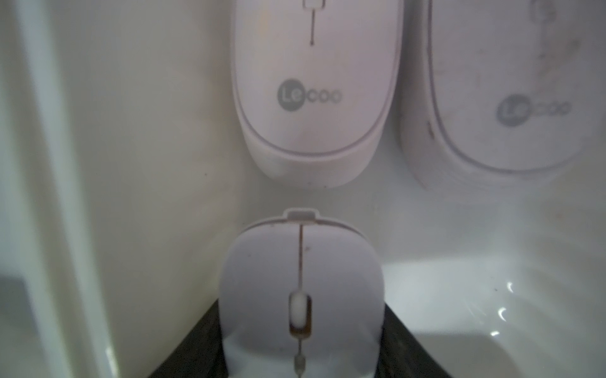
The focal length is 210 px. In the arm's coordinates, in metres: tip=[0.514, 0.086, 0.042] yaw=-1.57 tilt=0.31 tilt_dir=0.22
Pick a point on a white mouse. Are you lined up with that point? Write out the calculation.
White mouse: pixel (300, 278)
Going straight down, the gripper lands at: (301, 306)
Gap right in the image ≈ 0.001 m
Gap up in the image ≈ 0.028 m
Image right, in the arm's axes = (cos(yaw), sin(yaw)) = (cos(-1.57), sin(-1.57)) = (0.001, -1.000)
Image up, in the arm's axes = (-sin(yaw), cos(yaw)) = (1.000, 0.001)
Move = gap right × image right + gap up × image up = 0.001 × (0.001, -1.000) + 0.028 × (1.000, 0.001) = (0.028, -0.001) m
New position = tip + move = (0.514, 0.086) + (0.028, -0.001) = (0.542, 0.085) m
Distance to move = √(0.028² + (-0.001)²) = 0.028 m
Lined up (within 0.02 m)? 0.028 ≥ 0.02, so no
